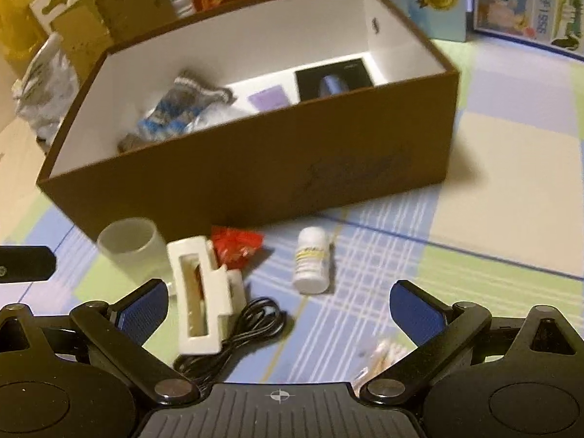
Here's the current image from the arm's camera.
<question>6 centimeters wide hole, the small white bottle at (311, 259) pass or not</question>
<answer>Yes</answer>
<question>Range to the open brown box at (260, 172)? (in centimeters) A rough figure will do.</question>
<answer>I'd say 27 centimeters.</answer>
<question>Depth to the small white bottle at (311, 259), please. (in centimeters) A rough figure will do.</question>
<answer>It's 27 centimeters away.</answer>
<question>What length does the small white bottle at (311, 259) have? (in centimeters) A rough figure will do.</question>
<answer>around 5 centimeters</answer>
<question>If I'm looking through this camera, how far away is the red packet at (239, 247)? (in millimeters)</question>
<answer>That's 291 millimeters.</answer>
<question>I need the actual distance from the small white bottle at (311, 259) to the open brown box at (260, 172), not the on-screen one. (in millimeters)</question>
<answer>Just about 75 millimeters.</answer>
